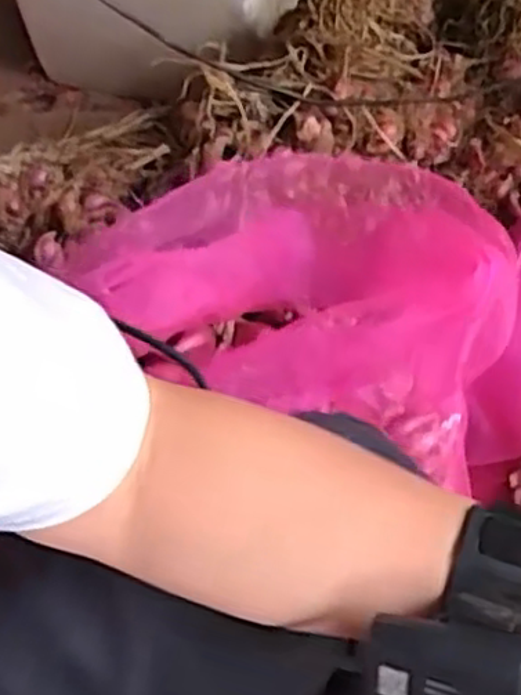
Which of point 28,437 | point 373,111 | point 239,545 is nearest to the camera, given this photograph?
point 28,437

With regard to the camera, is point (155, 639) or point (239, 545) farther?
point (155, 639)

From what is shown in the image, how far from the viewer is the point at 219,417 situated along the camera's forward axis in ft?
1.218

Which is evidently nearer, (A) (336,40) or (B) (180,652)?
(B) (180,652)

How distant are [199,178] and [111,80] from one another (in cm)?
54.3

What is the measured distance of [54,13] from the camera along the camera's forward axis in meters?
1.481

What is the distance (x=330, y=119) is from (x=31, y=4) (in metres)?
0.765

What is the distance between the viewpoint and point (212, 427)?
0.369m

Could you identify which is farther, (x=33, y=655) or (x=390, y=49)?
(x=390, y=49)

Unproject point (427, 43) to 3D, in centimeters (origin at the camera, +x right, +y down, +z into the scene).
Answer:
(22.1, -40.3, 109.5)

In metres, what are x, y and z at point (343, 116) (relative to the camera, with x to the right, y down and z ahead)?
(0.099, -0.276, 1.002)

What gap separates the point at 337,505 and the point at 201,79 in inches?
32.49

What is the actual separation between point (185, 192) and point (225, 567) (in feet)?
2.581

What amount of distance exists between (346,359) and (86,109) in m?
1.067

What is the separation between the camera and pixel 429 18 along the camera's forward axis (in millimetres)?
1107

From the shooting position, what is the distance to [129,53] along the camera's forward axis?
4.731 ft

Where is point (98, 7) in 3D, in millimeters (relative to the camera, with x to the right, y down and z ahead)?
(-267, -564, 1409)

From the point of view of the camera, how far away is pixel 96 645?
0.408m

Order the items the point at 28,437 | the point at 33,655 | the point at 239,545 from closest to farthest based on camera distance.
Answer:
the point at 28,437
the point at 239,545
the point at 33,655

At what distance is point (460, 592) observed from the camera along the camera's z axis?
339 millimetres

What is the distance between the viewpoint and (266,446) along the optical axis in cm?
36.3

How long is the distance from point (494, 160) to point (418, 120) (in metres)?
0.106

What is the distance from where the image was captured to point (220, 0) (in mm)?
1223
